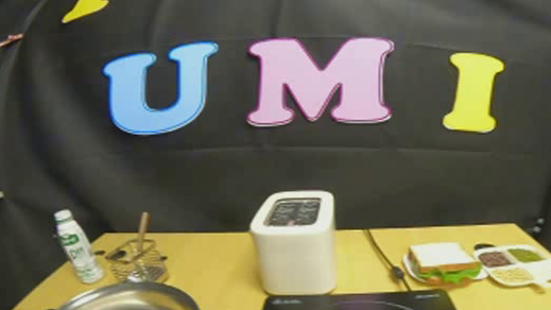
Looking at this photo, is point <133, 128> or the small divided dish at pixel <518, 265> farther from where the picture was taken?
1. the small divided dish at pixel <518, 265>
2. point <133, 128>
2
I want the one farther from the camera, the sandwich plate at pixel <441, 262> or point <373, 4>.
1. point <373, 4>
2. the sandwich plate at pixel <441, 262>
1
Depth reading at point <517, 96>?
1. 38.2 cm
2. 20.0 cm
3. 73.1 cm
3
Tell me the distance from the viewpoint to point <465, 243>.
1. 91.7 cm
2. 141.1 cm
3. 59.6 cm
3
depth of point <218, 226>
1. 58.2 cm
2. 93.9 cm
2
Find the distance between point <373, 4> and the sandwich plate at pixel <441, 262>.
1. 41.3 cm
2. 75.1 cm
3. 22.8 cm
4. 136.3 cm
2
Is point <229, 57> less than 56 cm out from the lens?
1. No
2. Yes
1
